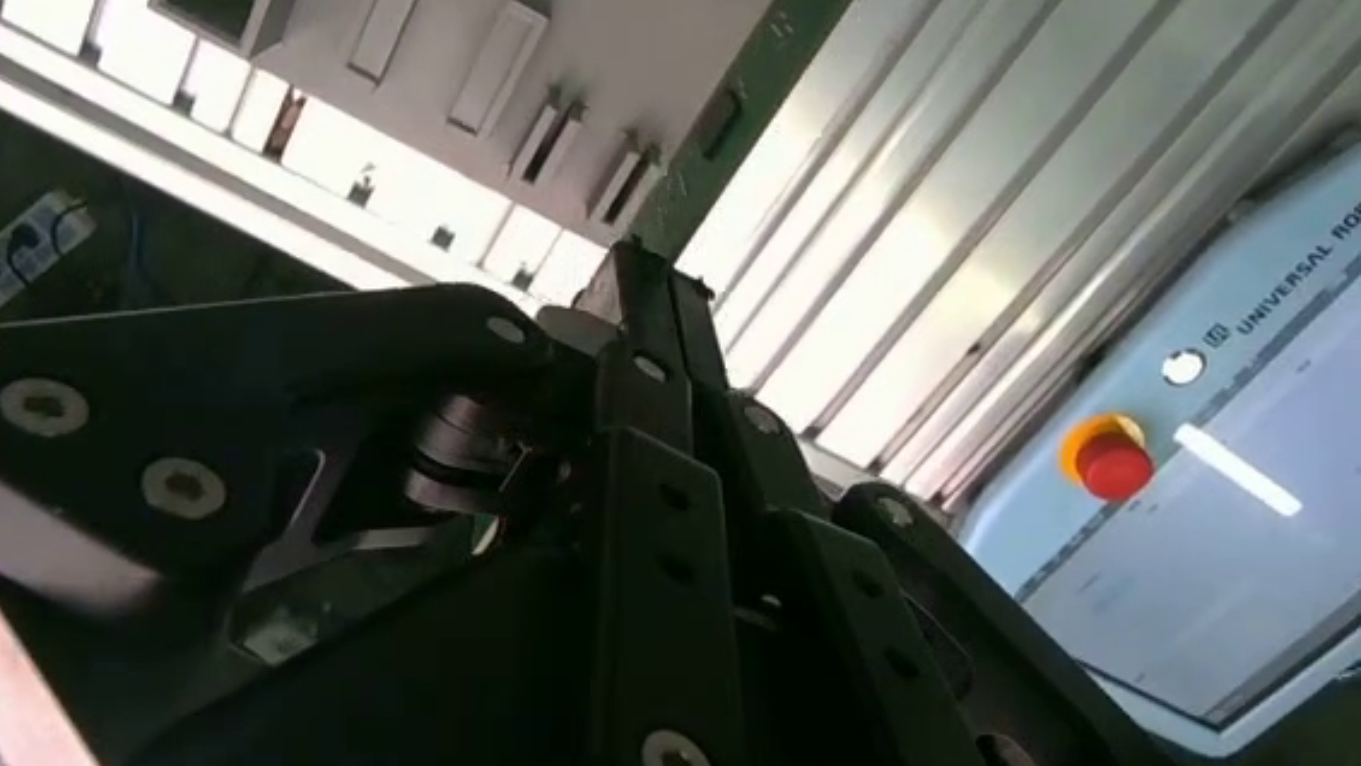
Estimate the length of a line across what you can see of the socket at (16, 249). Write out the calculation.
True span: about 7.3 cm
Edges: (2, 231), (38, 276)
Apparent span = sqrt((38 - 2)^2 + (276 - 231)^2) = 58 px
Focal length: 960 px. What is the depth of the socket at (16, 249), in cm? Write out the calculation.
Depth = focal length * true span / apparent span = 960 * 7.3 / 58 = 120.8 cm
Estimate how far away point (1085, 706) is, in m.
0.099
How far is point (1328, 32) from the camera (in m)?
0.370
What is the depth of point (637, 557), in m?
0.085
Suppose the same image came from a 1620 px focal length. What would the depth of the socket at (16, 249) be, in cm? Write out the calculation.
Depth = focal length * true span / apparent span = 1620 * 7.3 / 58 = 203.9 cm
